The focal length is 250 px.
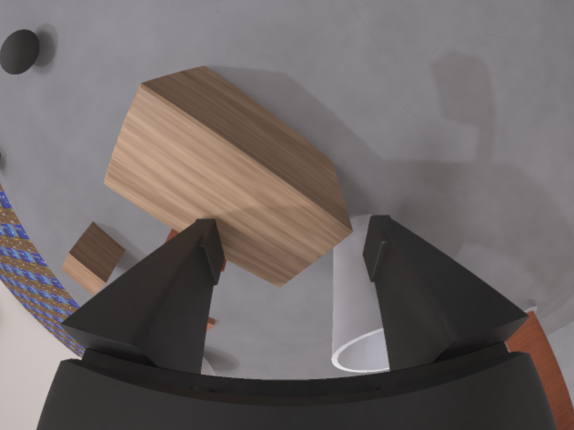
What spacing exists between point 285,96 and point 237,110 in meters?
0.040

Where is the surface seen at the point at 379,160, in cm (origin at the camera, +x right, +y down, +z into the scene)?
(5.9, -3.5, 15.1)

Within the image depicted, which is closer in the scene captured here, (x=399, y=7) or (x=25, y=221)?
(x=399, y=7)

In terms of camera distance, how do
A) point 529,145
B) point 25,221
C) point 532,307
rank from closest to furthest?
point 529,145 → point 25,221 → point 532,307

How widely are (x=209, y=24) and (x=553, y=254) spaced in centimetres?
45.4

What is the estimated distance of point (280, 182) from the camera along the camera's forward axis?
0.277ft

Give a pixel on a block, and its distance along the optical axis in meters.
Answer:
(228, 174), 0.083 meters

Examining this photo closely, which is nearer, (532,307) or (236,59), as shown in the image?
(236,59)

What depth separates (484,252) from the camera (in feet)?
0.664

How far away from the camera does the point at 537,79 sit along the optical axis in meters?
0.101

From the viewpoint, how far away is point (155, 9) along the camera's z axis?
0.311 feet

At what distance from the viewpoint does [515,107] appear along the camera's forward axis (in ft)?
0.386

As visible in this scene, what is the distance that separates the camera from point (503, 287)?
24.5 centimetres

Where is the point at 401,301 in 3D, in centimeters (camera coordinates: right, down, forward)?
(3.3, 2.5, 6.4)

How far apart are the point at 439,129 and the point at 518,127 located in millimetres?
78

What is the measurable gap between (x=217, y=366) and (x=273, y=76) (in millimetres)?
439

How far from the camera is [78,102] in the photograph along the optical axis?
0.403 feet

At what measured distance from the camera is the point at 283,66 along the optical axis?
4.71 inches
